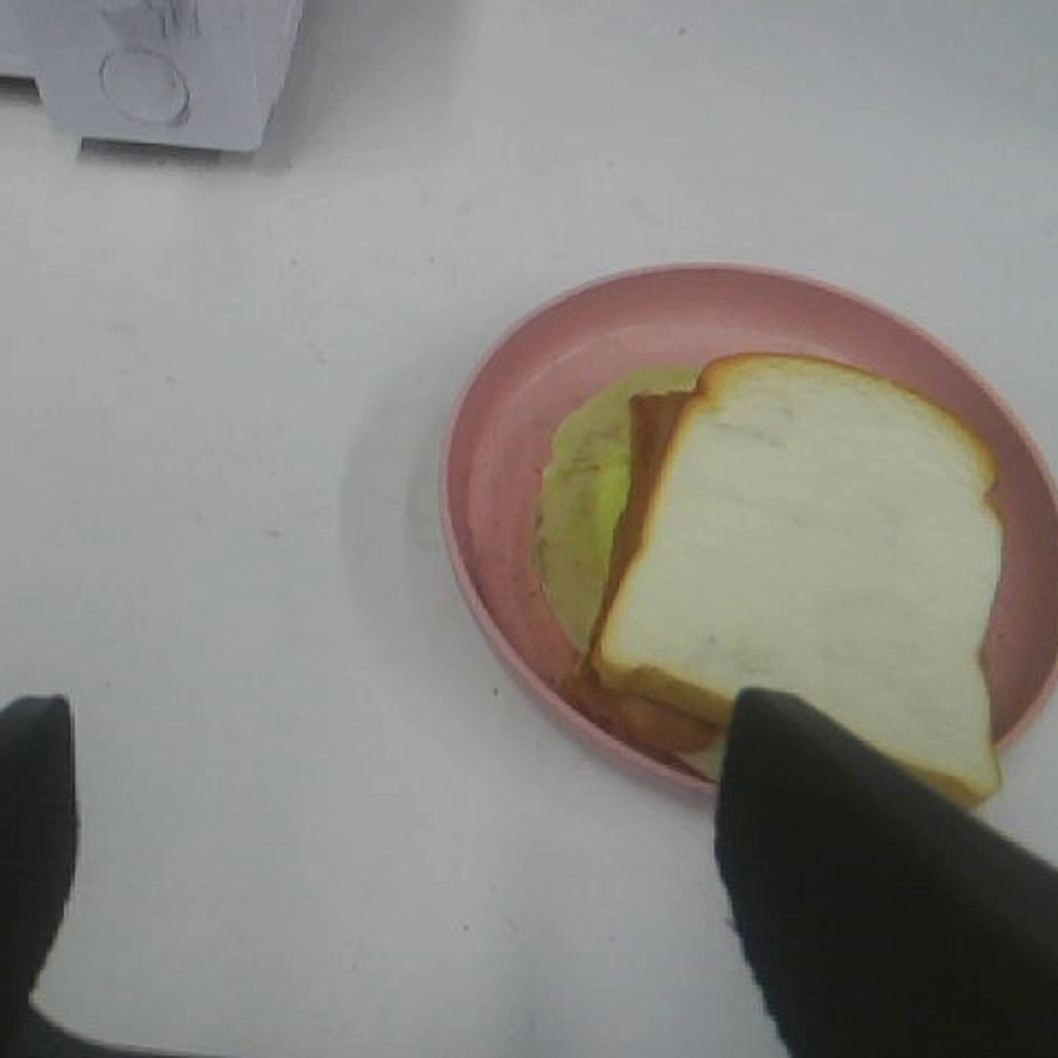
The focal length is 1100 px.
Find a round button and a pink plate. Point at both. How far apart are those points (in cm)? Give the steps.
Round button: pixel (142, 82), depth ≈ 45.2 cm
Pink plate: pixel (686, 314), depth ≈ 43.0 cm
Difference across the image ≈ 23.8 cm
Depth difference = 45.2 - 43.0 = 2.2 cm
Straight-line distance = √(difference across the image² + depth difference²) = √(23.8² + 2.2²) = 23.9 cm
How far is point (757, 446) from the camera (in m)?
0.354
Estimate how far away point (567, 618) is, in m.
0.357
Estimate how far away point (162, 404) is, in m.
0.425
